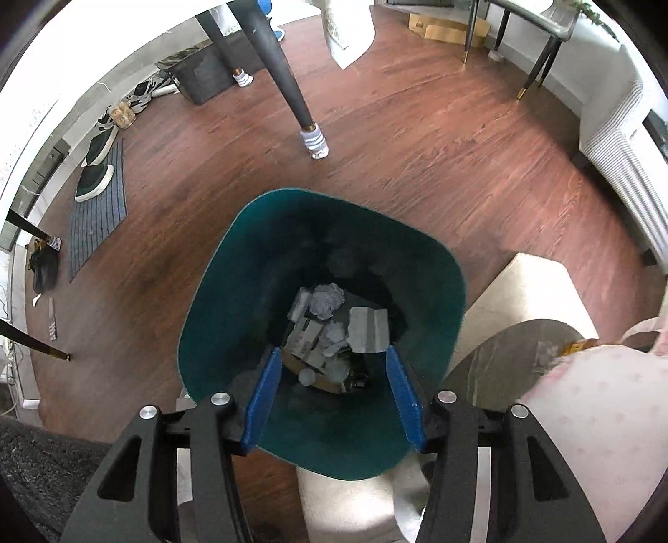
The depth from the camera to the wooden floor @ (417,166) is 55 cm.
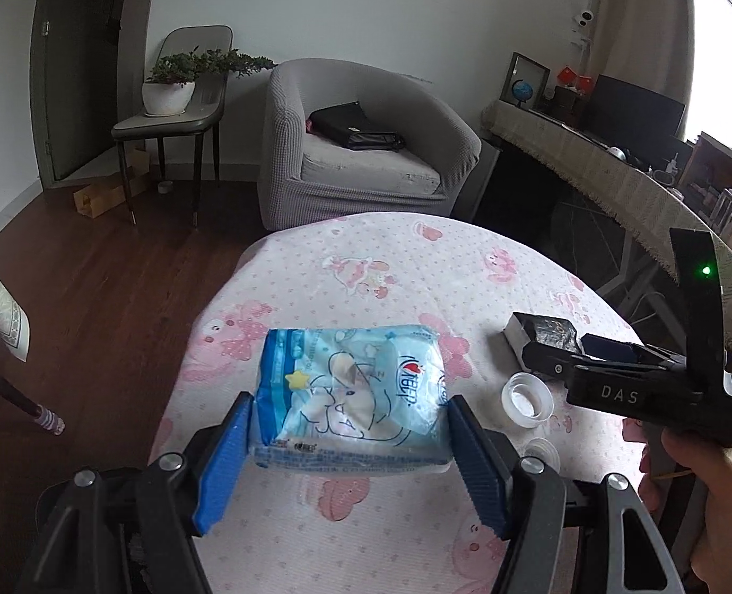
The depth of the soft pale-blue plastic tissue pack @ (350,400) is 11 cm.
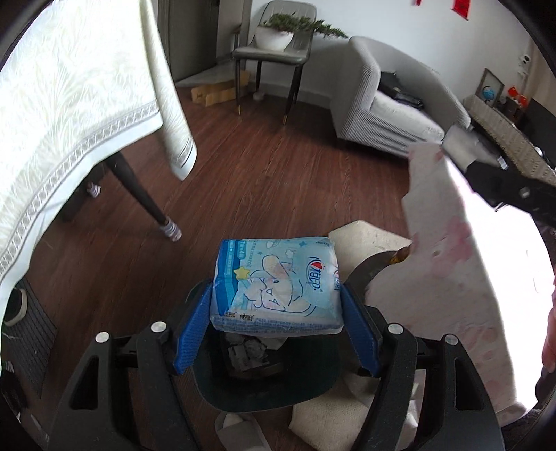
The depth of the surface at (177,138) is 35 cm.
